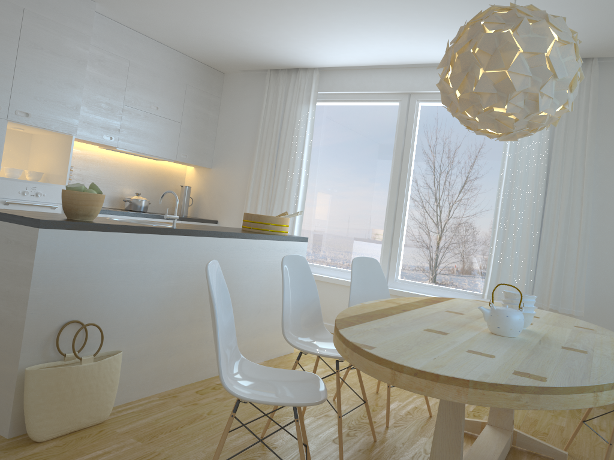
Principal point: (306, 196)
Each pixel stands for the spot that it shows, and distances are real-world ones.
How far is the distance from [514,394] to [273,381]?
37.9 inches

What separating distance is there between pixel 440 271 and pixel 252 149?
2487mm

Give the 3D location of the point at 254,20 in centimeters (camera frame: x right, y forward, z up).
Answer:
(-44, 446, 148)

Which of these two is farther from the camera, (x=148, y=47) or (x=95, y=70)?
(x=148, y=47)

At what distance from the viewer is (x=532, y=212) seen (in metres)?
4.42

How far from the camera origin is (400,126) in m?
5.25

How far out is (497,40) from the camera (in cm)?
225

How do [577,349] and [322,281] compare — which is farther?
[322,281]

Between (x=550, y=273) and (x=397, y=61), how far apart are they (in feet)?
7.68

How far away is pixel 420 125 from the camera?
17.0 feet

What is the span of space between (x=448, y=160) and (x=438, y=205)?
17.2 inches

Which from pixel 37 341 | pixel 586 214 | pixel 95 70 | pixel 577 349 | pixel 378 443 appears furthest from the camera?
pixel 95 70

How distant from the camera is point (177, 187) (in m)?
6.38

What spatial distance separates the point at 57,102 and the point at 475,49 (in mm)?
3398

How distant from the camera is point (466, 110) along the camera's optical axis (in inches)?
96.0

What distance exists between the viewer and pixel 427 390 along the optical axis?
1.46m

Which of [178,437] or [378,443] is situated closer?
[178,437]

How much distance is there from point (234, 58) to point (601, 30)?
135 inches

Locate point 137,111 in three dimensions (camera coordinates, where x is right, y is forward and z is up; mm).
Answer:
(-1684, 5258, 848)

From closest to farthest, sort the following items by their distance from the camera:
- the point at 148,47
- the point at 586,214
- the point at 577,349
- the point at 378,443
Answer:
the point at 577,349 < the point at 378,443 < the point at 586,214 < the point at 148,47

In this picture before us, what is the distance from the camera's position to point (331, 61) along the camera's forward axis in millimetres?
5332

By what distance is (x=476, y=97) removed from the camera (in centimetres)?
234

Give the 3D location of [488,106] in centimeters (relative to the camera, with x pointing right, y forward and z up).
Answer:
(80, 235, 40)
